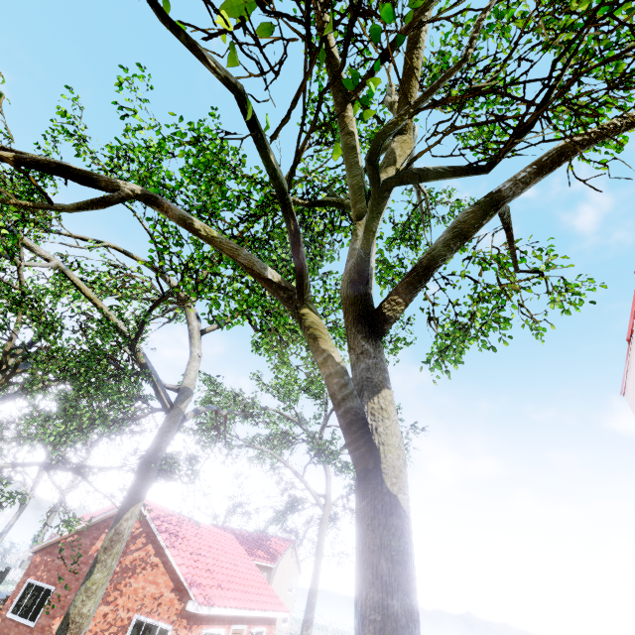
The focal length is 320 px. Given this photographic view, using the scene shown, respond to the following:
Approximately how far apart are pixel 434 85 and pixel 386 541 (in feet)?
15.3

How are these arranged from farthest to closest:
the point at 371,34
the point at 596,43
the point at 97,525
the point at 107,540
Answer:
the point at 97,525 → the point at 107,540 → the point at 596,43 → the point at 371,34

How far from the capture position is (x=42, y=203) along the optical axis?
418 cm

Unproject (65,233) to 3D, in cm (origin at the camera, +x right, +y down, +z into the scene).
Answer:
(-1514, -505, 1911)

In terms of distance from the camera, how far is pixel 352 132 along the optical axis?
5.76m

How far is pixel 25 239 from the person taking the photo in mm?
11438

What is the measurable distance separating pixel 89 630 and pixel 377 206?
67.1 feet

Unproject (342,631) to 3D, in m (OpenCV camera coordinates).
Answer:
(5.50, 68.25, 69.00)

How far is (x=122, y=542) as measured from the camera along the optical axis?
35.0ft

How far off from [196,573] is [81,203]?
17068 millimetres

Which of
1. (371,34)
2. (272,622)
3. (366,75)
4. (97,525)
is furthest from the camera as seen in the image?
(272,622)

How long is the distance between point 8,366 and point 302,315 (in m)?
13.1

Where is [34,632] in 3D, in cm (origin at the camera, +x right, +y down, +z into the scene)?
(-1257, 1398, 1409)

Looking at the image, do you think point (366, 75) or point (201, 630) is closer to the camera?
point (366, 75)

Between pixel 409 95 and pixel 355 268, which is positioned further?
pixel 409 95

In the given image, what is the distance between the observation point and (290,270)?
820 cm

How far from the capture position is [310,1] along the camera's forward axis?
1773 mm

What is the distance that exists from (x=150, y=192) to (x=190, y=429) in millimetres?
33125

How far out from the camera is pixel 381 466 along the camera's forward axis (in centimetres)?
321

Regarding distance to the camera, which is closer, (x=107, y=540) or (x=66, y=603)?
(x=107, y=540)

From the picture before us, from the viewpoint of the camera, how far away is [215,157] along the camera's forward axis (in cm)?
798

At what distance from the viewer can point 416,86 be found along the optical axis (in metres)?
5.85

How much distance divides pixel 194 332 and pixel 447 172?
14.4 m
